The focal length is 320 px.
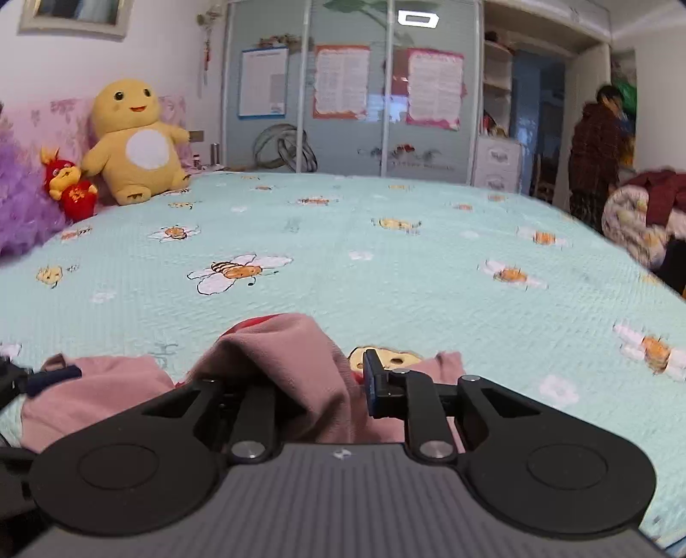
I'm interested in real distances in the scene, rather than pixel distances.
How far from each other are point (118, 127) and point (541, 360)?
1.54 meters

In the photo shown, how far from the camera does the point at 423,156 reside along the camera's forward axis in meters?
2.27

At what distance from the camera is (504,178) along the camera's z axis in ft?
7.20

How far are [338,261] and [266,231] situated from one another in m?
0.25

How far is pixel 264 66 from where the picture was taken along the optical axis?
83.03 inches

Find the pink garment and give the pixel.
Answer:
[292, 356]

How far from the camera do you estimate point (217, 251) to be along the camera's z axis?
632 millimetres

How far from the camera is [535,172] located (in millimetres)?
3997

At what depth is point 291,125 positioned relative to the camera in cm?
231.4

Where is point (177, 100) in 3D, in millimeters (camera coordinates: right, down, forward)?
(-1009, -1080, 1515)

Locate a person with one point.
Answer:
(596, 155)

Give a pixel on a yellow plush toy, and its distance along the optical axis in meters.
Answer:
(133,142), 1.032 meters

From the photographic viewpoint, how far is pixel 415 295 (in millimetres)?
491

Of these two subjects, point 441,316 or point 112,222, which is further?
point 112,222

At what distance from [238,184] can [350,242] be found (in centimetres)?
86.2

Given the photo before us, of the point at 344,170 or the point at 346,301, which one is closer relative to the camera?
the point at 346,301

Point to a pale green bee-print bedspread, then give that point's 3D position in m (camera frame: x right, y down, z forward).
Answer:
[386,266], at (0.076, -0.025, 0.585)

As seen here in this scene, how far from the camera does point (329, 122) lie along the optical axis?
2.27 metres

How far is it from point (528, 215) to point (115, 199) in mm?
1653

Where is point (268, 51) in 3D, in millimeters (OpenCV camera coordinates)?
(-617, -1841, 2045)
